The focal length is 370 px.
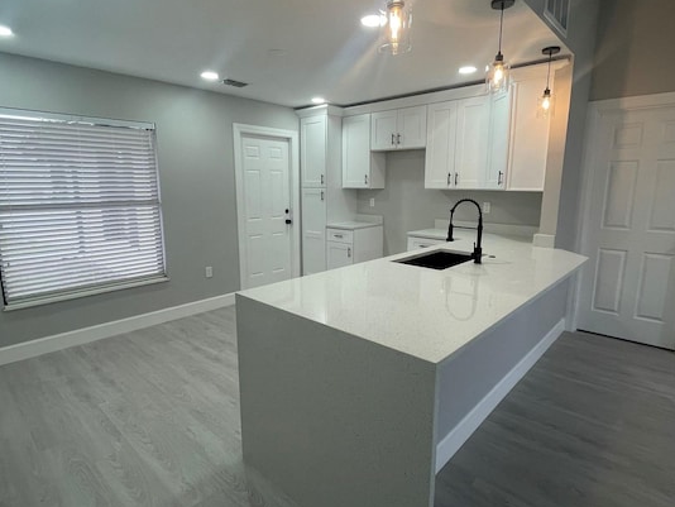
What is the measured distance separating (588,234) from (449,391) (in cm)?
251

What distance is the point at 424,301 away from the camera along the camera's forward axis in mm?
1652

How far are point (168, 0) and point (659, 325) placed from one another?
4417 millimetres

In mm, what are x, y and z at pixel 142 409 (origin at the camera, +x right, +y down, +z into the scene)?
(-1275, 1013, 2425)

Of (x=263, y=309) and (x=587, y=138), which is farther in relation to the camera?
(x=587, y=138)

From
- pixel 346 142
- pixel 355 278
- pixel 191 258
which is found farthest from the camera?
pixel 346 142

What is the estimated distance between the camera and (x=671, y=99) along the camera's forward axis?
298 centimetres

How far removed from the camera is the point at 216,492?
179cm

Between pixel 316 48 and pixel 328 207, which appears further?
pixel 328 207

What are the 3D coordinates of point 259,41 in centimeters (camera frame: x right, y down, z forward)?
(-55, -151, 262)

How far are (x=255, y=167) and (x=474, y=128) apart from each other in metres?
2.55

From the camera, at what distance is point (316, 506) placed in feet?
5.31

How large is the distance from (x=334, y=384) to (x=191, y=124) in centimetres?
346

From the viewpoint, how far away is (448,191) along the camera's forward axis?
14.4 feet

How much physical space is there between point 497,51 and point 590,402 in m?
2.59

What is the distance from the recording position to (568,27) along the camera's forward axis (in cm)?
262

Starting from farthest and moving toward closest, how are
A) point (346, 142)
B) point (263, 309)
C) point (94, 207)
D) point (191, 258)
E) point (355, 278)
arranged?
point (346, 142) → point (191, 258) → point (94, 207) → point (355, 278) → point (263, 309)

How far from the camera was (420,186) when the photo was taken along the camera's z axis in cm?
463

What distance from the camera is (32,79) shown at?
292cm

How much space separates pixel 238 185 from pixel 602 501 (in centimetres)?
408

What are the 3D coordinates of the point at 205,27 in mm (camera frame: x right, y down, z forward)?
(-853, -1458, 2381)

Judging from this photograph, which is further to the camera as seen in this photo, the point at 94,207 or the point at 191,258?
the point at 191,258

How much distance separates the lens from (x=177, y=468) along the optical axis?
1933 millimetres
